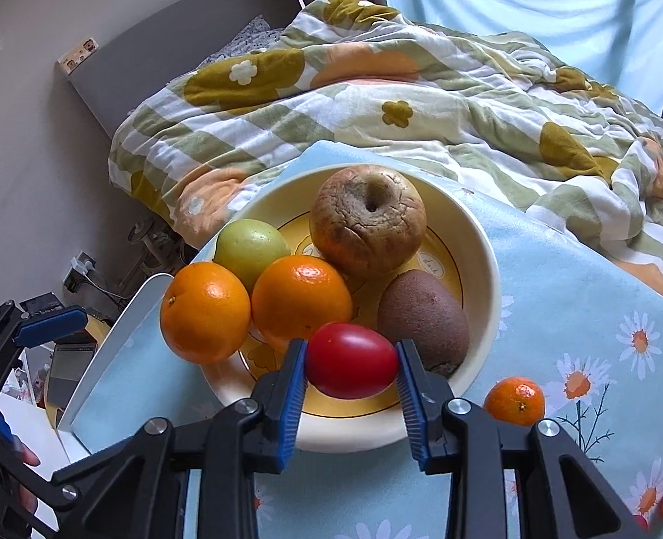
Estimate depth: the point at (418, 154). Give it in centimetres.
Depth: 51.9 cm.
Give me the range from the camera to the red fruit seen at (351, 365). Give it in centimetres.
10.5 cm from the camera.
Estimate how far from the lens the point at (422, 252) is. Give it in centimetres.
It's about 21.1 cm away.
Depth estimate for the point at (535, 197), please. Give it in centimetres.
Around 41.4 cm.
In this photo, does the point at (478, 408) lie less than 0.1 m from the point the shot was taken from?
yes
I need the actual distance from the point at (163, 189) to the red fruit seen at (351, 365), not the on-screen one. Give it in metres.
I get 0.782 m.
